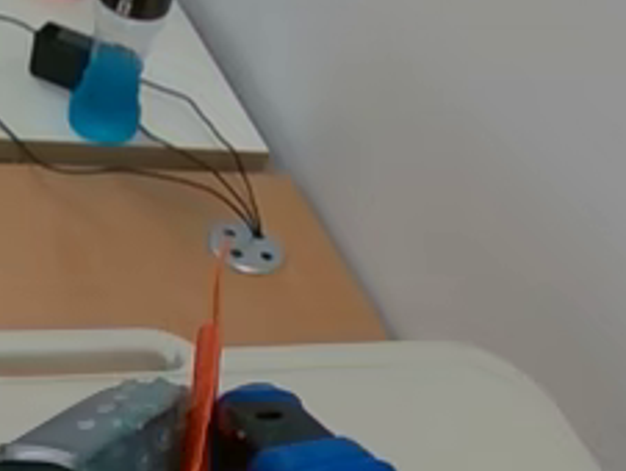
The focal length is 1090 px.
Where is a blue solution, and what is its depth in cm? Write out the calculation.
Pixel: (109, 95)
Opposite edges: (103, 143), (108, 46)
Apparent size = sqrt((108 - 103)**2 + (143 - 46)**2) = 97 px
Real size ~ 9.2 cm
Depth = focal length * real size / apparent size = 1090 * 9.2 / 97 = 103.4 cm
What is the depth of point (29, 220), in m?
0.946
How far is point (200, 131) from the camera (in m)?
1.112
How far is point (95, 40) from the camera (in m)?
1.007
